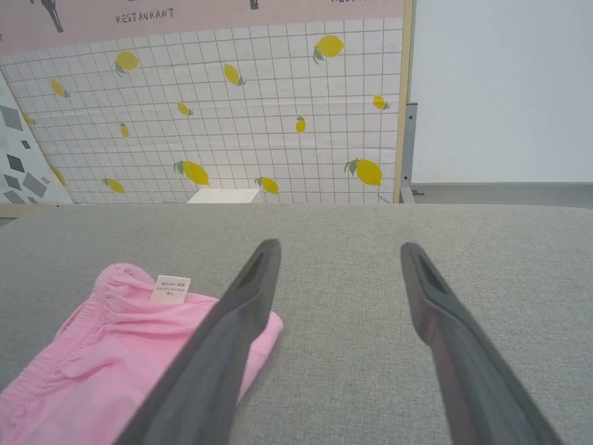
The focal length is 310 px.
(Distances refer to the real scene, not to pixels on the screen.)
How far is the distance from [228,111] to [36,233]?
0.542m

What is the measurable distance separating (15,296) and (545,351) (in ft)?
1.767

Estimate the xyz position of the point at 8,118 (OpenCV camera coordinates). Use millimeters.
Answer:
(-942, -340, 1051)

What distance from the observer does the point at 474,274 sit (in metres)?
0.309

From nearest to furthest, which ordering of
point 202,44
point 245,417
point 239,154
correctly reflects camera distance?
point 245,417 → point 202,44 → point 239,154

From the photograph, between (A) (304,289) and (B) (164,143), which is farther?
(B) (164,143)

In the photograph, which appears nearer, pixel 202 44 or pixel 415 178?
pixel 202 44

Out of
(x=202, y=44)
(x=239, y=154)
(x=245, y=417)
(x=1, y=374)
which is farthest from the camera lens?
(x=239, y=154)

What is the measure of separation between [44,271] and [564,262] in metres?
0.619

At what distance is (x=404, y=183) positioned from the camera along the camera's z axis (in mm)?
1009

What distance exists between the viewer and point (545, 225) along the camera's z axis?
36.9 centimetres

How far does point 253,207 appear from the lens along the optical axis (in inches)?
19.00

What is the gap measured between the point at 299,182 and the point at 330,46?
380 mm

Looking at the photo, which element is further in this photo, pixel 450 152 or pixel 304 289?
pixel 450 152

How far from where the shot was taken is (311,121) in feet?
2.746

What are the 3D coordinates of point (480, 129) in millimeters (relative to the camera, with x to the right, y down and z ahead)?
(574, -292, 897)

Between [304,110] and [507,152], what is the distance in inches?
26.27

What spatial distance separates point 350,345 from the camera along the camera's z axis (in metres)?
0.258

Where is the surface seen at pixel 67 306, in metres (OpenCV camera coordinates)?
(-0.240, 0.089, 0.340)

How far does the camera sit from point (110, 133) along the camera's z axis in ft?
3.293

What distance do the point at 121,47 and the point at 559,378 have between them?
1.096 m

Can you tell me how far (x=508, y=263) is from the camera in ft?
1.037

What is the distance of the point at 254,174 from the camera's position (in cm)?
97.1
